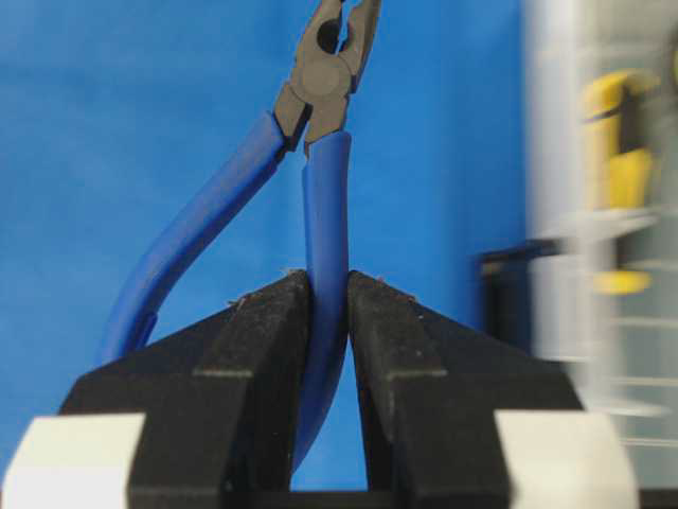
Prompt: Any nipper in view?
Response: yes

